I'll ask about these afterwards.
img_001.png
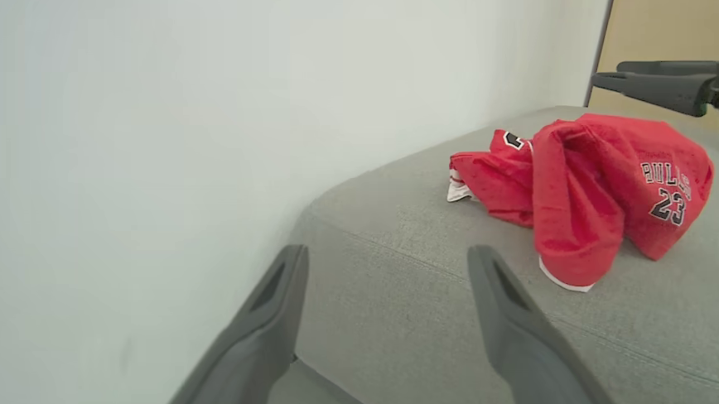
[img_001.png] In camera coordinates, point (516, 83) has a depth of 41 inches.
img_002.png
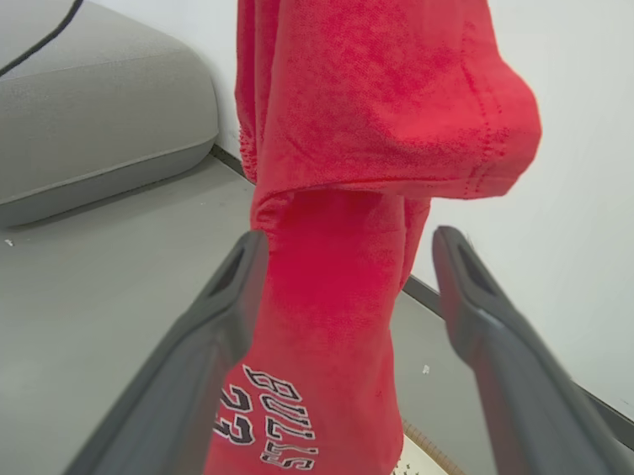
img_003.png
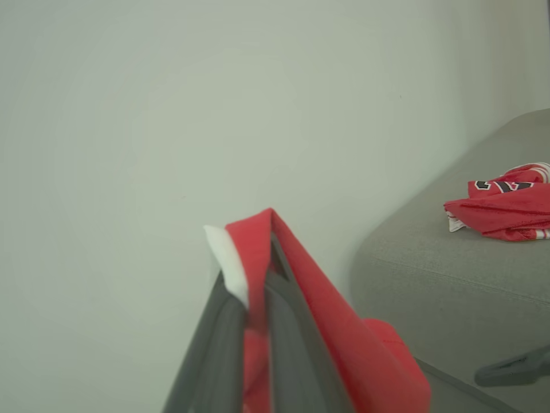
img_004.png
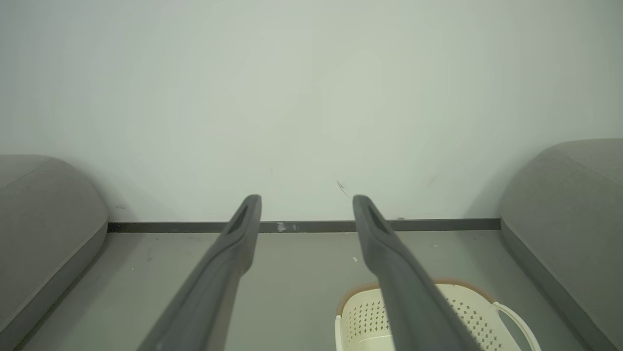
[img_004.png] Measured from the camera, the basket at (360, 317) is 18 inches away.
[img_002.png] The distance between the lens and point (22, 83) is 24 inches.
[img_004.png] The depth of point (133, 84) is 22 inches.
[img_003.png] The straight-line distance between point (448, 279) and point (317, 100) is 17 inches.
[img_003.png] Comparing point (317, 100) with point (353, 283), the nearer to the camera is point (317, 100).
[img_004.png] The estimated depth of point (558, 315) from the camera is 19 inches.
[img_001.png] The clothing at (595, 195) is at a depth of 14 inches.
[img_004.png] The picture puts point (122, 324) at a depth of 20 inches.
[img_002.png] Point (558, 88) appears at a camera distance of 18 inches.
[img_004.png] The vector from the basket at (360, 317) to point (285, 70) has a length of 21 inches.
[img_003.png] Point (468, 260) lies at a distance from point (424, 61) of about 23 inches.
